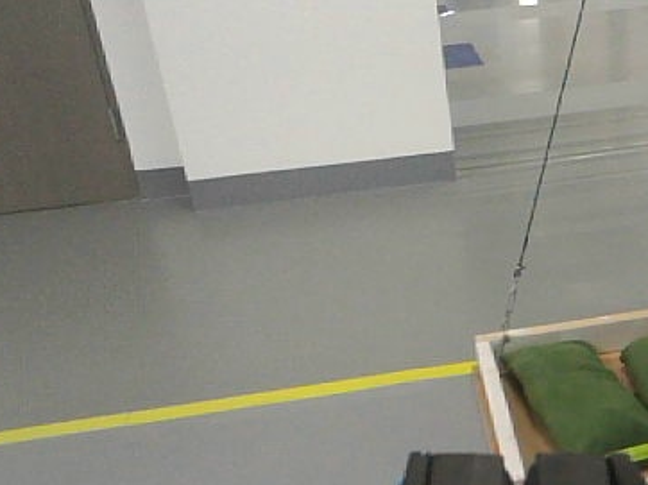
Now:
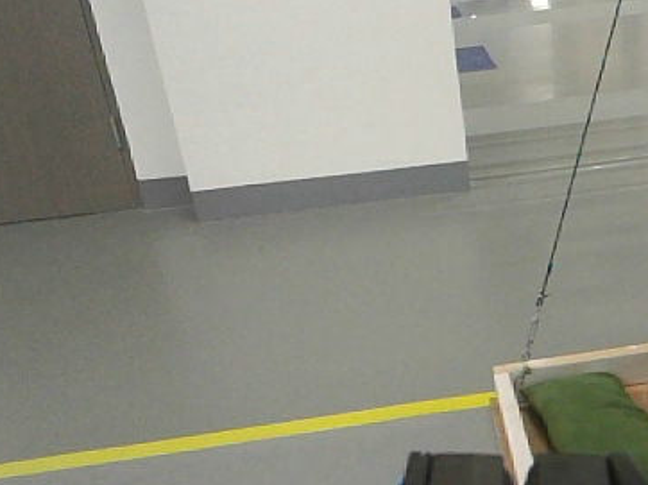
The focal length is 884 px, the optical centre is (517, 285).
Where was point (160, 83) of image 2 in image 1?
[157, 76]
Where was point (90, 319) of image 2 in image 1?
[92, 300]
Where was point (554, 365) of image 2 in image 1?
[531, 334]
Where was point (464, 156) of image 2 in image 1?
[451, 146]
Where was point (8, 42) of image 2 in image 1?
[10, 37]
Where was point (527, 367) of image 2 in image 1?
[506, 336]
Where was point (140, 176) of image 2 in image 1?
[138, 167]
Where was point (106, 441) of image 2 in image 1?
[111, 408]
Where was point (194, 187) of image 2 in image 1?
[190, 176]
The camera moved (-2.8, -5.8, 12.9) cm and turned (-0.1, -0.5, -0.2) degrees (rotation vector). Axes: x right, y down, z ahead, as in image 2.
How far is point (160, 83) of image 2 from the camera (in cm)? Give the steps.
In image 1: (157, 76)
Lens distortion: small
With the camera's turn undone = (157, 76) rotated by (0.1, 0.5, 0.2) degrees = (167, 74)
Parallax in y = 74 − 83 = -9 px, too small to triangulate
Depth by eye ≈ 326.4 cm
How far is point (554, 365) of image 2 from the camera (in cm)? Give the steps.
In image 1: (531, 334)
Lens distortion: small
With the camera's turn undone = (531, 334) rotated by (0.1, 0.5, 0.2) degrees = (539, 333)
Parallax in y = 333 − 365 = -32 px
Pixels from centre = 333 − 285 = 48 px
Depth = (focal length × move down − pixels from centre × move ahead) ÷ parallax = (884 × (-5.8) − 48 × 12.9) ÷ (-32) = (-5127.2 − 619.2) ÷ (-32) = -5746.4 ÷ (-32) = 179.6 cm
